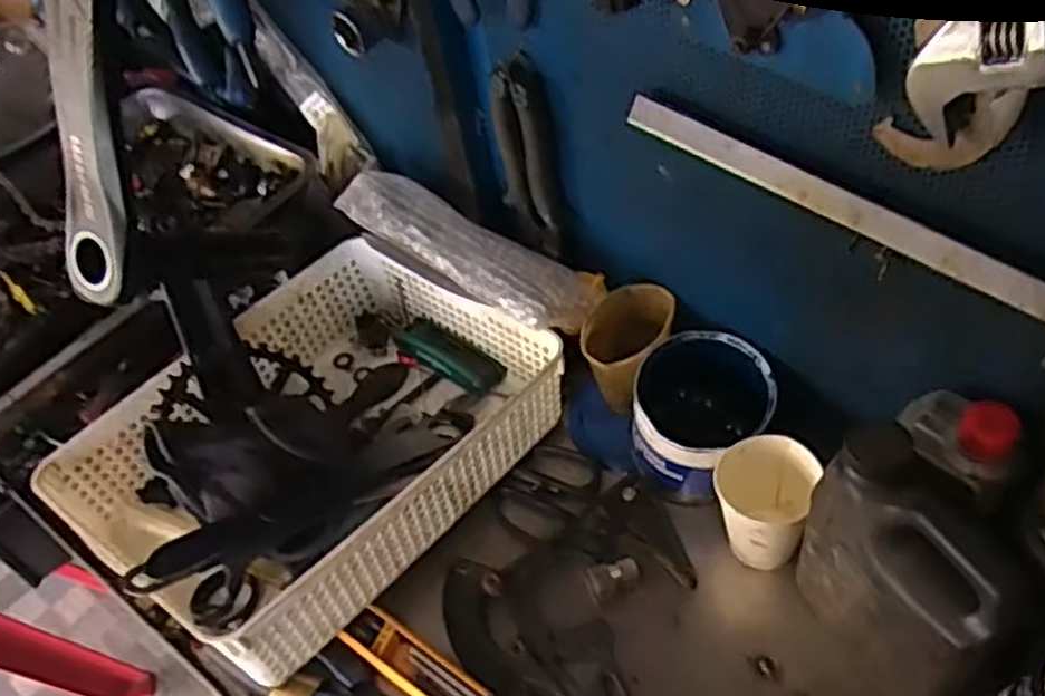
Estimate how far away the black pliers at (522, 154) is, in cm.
63.9
